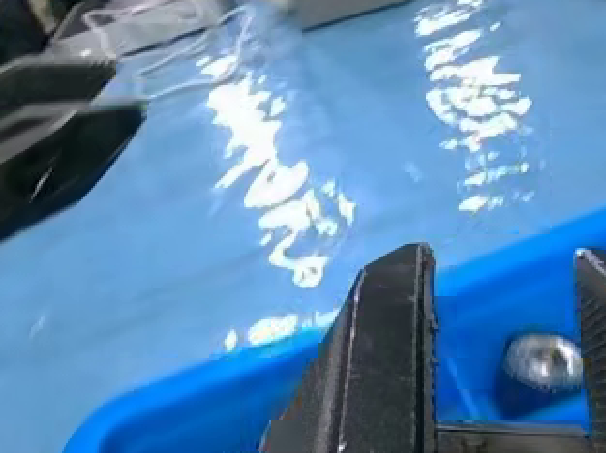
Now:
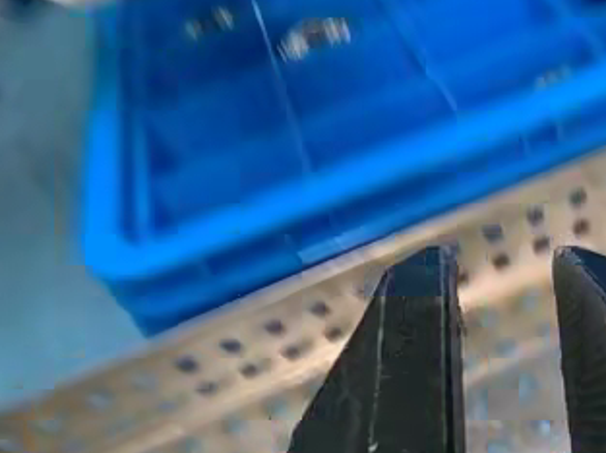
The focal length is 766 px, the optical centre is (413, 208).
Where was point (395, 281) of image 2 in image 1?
on the gripper
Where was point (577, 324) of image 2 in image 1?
on the gripper
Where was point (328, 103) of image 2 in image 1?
out of view
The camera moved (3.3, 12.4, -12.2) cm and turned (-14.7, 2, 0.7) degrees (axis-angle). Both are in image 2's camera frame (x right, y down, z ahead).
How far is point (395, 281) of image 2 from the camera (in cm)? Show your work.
In image 1: it moves with the camera, so can't triangulate
Estimated depth ≈ 8.5 cm
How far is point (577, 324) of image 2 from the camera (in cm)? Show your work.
In image 1: it moves with the camera, so can't triangulate
Estimated depth ≈ 8.8 cm
